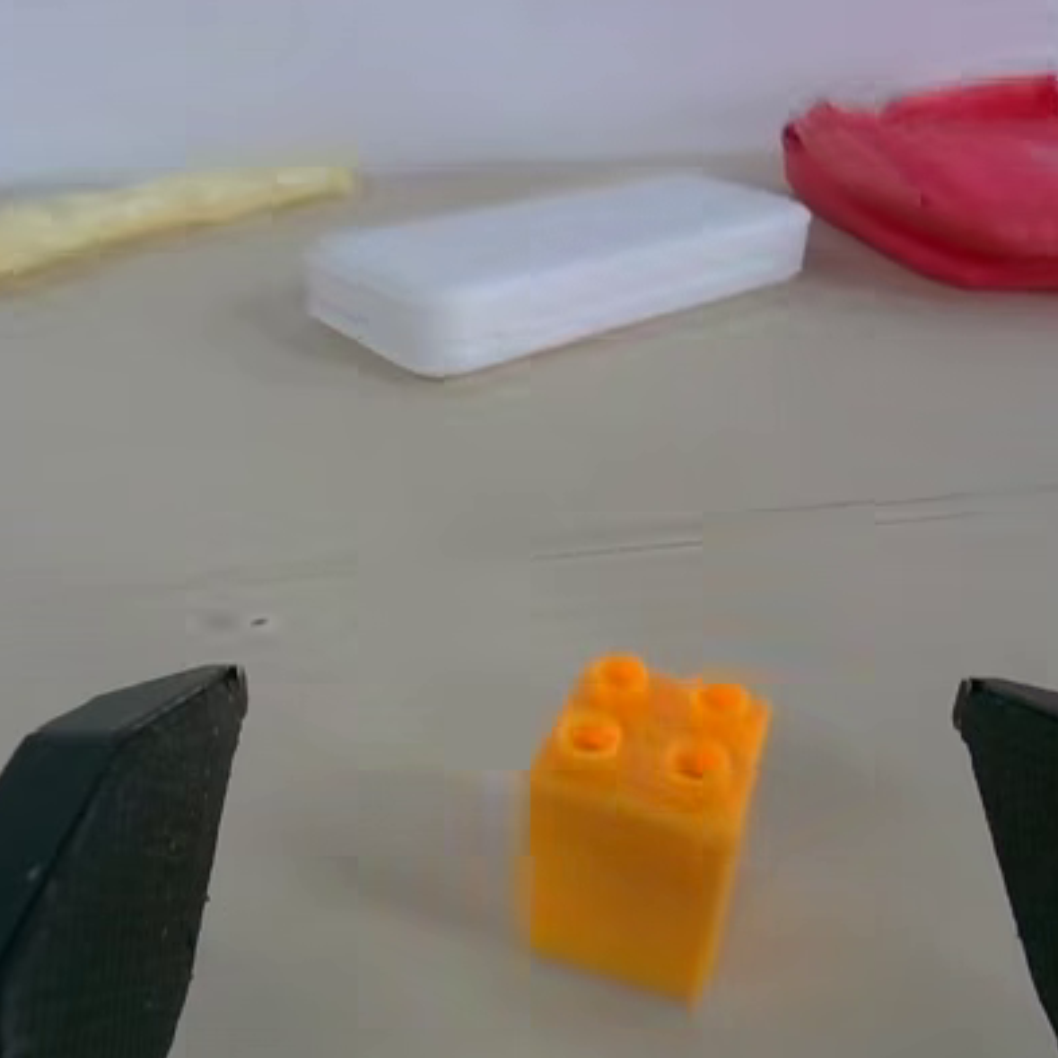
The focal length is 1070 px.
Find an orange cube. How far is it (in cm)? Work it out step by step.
Position in the image: (642, 825)
Edge pixels: (599, 973), (665, 673)
Size in the image = sqrt((665 - 599)^2 + (973 - 673)^2) = 307 px
Real size ≈ 4.8 cm
Distance from the camera = focal length * real size / size in the image = 1070 * 4.8 / 307 = 16.7 cm
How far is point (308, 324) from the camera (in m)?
0.393
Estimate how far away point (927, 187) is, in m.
0.432
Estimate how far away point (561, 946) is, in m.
0.167
